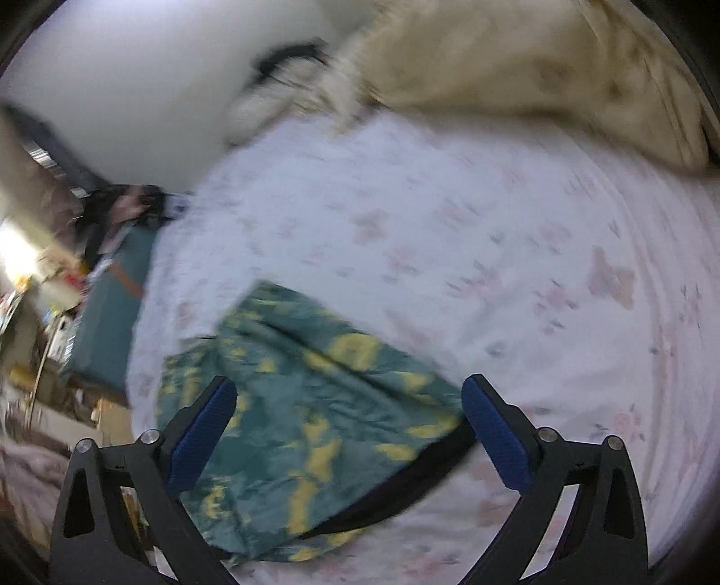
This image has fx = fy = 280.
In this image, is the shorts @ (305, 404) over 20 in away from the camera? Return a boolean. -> false
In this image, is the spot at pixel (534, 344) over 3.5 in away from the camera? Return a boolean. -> true
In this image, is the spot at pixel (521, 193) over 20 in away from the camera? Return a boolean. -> false
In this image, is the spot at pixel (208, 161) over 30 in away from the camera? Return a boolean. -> true
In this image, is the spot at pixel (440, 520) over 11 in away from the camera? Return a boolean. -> false
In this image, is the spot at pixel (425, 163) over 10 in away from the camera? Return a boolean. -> true
